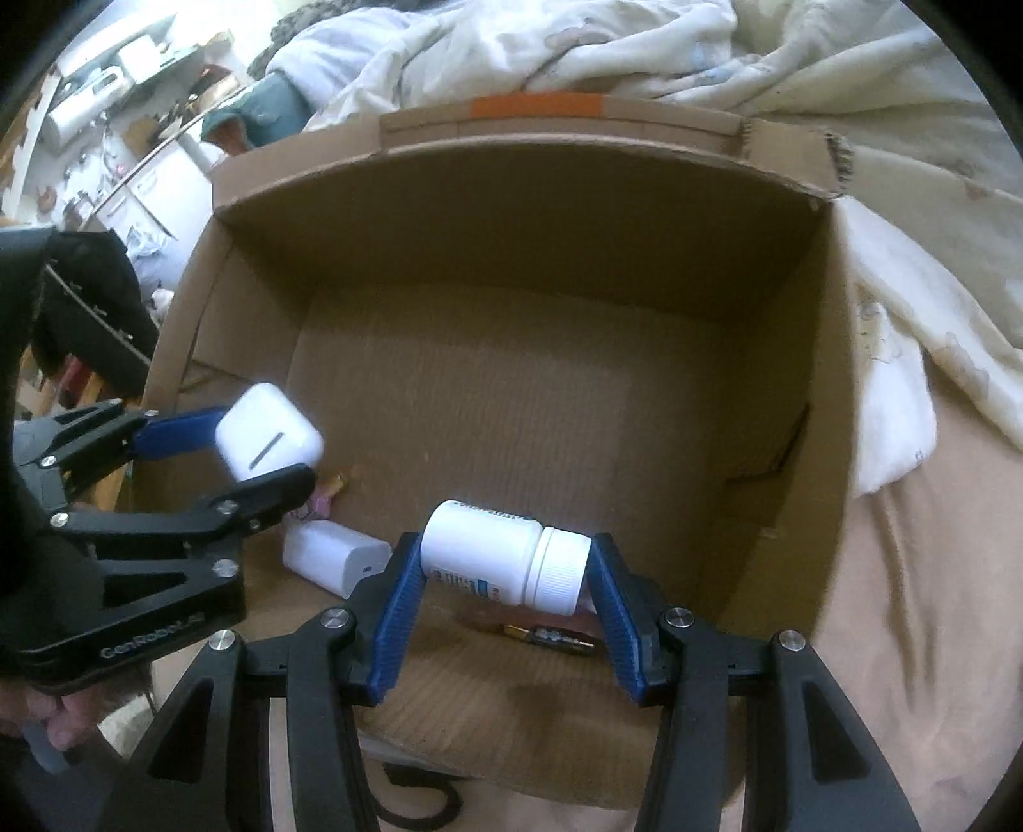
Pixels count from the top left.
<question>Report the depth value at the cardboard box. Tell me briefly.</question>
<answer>It's 192 millimeters away.</answer>
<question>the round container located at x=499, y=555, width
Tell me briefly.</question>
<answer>Just about 25 millimeters.</answer>
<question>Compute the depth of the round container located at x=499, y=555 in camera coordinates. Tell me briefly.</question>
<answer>Approximately 104 millimeters.</answer>
